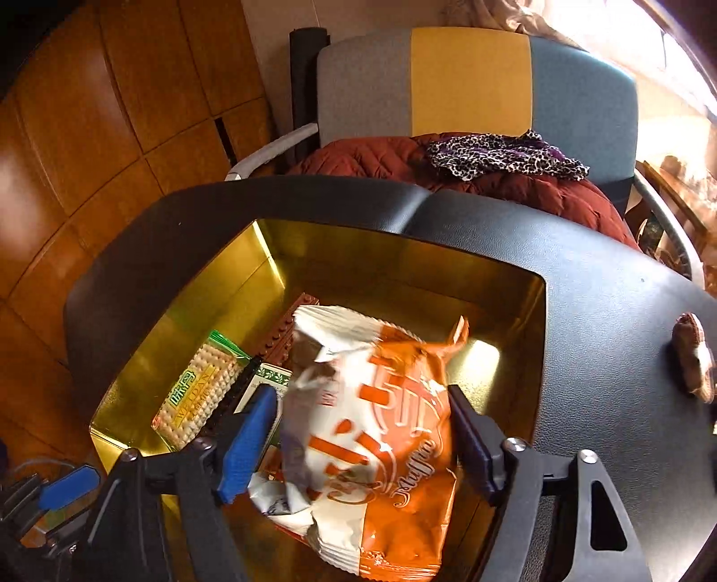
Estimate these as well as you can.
What distance separates pixel (155, 171) from the camera? I need it in millimeters. Use a full sentence.
Answer:
Judging by eye, pixel (155, 171) is 756 mm from the camera.
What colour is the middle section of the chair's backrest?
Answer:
Yellow
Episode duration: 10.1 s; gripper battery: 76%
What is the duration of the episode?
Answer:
10.1 s
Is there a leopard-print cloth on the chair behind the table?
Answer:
Yes, a leopard-print cloth is lying on the chair.
What's the camera depth reading for the orange-and-white muffin bag at (381, 430)? I need it in millimeters. Use a full sentence.
Answer:
The orange-and-white muffin bag at (381, 430) has a depth from the camera of 79 mm.
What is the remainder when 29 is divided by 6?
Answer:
The remainder is 5.
Find the distance between pixel (580, 299) and the camera. I need it in millimeters. Use a full sentence.
Answer:
Judging by eye, pixel (580, 299) is 208 mm from the camera.
quick q: the red blanket at (379, 159) farther from cam than pixel (244, 334)?
Answer:
yes
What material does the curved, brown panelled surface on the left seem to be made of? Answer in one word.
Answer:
Wood
